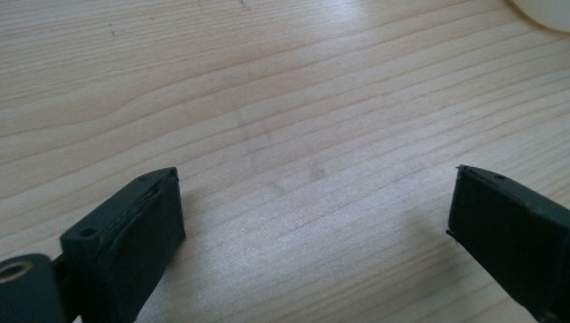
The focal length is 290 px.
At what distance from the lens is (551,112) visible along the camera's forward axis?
5.02 inches

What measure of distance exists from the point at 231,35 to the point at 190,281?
4.24 inches

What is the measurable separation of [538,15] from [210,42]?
0.532ft

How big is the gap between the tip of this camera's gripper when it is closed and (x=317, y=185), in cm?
0.6

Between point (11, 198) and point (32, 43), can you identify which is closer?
point (11, 198)

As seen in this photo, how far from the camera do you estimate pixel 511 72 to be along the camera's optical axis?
0.137 m

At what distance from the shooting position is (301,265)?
0.096 metres

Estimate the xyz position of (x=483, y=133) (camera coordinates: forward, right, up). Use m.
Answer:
(0.121, 0.083, 0.012)

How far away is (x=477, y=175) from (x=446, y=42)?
9.4cm

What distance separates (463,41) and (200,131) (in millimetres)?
133

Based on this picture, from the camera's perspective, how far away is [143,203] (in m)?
0.068

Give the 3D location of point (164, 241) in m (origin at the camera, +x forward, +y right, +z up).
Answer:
(0.076, -0.031, -0.021)

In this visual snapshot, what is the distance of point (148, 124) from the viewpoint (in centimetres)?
11.6

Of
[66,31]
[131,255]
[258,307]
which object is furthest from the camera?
[66,31]

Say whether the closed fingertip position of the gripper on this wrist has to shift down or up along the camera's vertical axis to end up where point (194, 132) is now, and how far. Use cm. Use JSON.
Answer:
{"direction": "up", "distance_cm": 1.9}

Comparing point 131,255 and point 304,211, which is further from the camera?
point 304,211

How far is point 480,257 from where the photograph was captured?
0.255 ft

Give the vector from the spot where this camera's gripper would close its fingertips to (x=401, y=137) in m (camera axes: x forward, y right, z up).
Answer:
(0.005, 0.038, 0.017)

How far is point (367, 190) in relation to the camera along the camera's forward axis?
10.8 cm

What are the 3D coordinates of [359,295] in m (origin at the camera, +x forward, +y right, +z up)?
(0.093, 0.024, -0.043)

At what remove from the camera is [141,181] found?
76mm

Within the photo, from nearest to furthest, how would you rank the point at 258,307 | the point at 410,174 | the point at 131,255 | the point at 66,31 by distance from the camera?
1. the point at 131,255
2. the point at 258,307
3. the point at 410,174
4. the point at 66,31

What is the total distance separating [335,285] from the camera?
94 millimetres

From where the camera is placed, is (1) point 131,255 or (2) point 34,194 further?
(2) point 34,194

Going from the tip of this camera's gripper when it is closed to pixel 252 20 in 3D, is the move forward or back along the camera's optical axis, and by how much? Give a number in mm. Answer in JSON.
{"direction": "forward", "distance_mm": 29}
